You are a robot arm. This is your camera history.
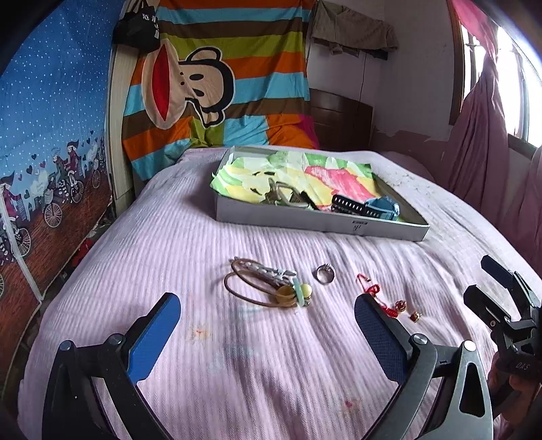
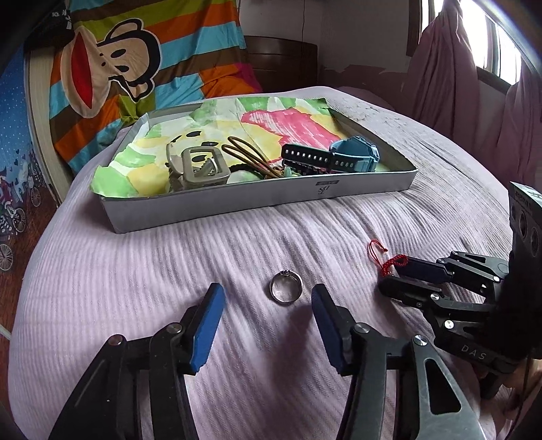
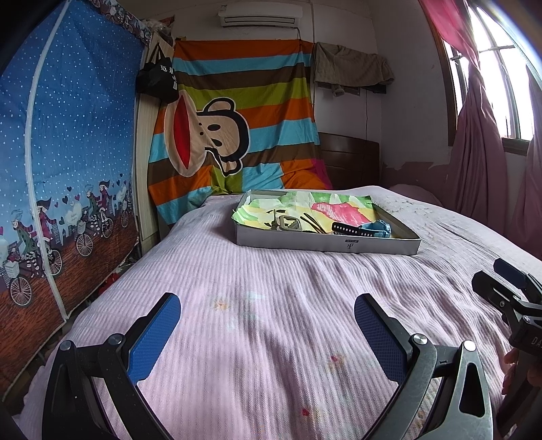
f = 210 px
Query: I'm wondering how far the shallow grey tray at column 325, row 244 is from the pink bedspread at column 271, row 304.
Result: 15.3 cm
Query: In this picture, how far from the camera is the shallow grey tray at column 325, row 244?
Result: Roughly 31.2 cm from the viewpoint.
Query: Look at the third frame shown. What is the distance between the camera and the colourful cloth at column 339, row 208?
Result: The depth is 50.8 cm.
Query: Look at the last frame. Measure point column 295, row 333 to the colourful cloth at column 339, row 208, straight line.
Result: I get 40.8 cm.
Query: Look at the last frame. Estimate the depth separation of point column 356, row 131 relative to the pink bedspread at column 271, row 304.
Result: 141.8 cm behind.
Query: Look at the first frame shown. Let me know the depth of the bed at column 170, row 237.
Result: It's about 18.0 cm away.
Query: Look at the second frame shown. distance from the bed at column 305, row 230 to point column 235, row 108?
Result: Roughly 27.1 cm.
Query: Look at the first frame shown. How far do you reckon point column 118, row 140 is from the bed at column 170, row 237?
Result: Looks like 124.8 cm.
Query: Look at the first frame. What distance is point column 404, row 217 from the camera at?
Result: That's 34.5 cm.
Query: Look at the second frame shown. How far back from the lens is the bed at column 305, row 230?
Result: Somewhere near 15.5 cm.
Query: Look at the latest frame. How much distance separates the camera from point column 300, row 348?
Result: Maybe 15.0 cm.
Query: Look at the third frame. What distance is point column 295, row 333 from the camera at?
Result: Its depth is about 16.5 cm.
